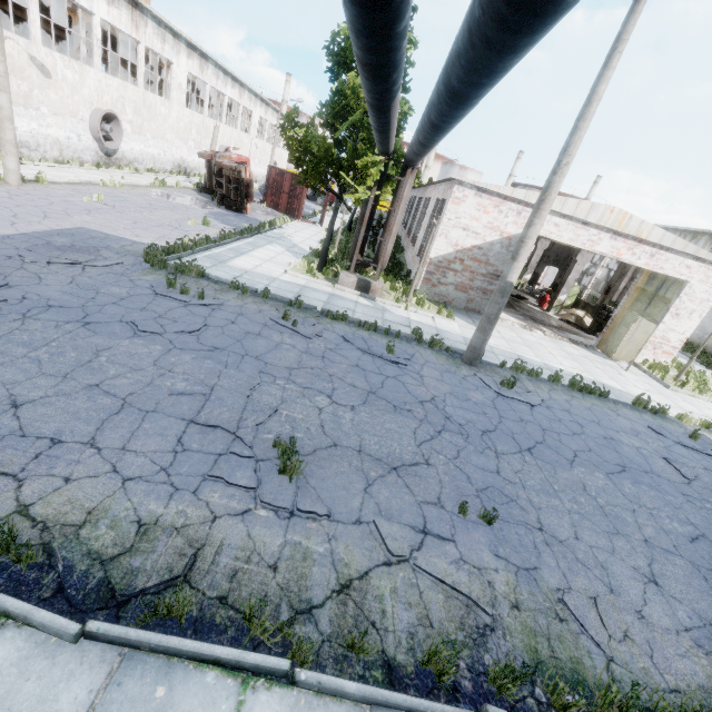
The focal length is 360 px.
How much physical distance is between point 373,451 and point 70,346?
17.7 ft

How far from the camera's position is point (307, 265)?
1557 cm

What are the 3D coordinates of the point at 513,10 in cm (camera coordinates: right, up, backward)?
(91, 200, -206)

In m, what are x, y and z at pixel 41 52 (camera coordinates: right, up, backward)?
(-15.81, 15.25, -17.91)

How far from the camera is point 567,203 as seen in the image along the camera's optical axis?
14.3m

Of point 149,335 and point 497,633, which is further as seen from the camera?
point 149,335

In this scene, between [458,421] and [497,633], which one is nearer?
[497,633]

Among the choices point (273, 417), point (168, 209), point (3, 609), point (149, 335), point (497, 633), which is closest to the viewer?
point (3, 609)

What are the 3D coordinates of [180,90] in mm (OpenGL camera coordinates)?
(-14381, 21777, -29219)

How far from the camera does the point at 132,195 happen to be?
18.7 metres

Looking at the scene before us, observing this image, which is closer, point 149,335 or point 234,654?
point 234,654

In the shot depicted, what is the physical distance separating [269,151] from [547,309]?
4836 cm

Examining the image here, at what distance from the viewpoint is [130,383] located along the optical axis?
18.5 ft

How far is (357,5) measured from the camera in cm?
254

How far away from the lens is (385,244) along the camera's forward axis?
13422 millimetres

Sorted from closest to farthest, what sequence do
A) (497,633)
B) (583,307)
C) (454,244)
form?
(497,633)
(454,244)
(583,307)

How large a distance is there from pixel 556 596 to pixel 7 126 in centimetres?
2096

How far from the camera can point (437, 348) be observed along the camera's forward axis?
10977 mm

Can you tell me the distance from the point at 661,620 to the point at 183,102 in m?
39.9

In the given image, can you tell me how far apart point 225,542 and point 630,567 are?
5607 millimetres

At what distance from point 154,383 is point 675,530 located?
9255mm

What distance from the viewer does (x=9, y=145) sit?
13.3 m

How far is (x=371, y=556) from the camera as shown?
414 cm
